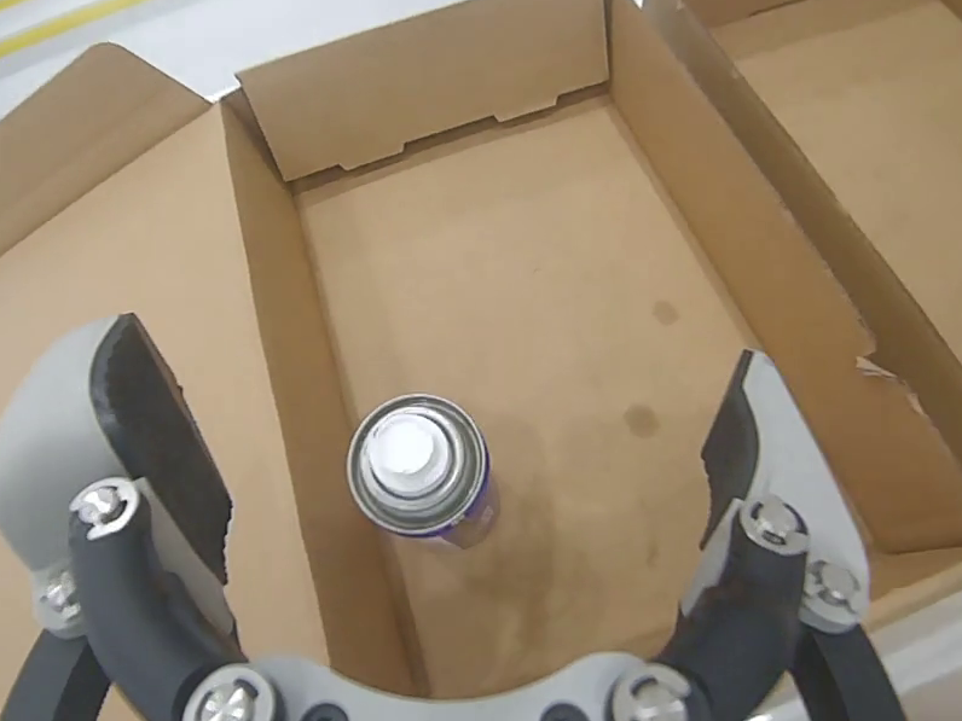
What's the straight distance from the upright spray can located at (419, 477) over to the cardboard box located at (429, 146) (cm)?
About 23.6 centimetres
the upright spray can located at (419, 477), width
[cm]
About 4.3 centimetres
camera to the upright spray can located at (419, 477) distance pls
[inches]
About 6.4 inches
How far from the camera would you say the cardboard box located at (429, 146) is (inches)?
About 13.6 inches
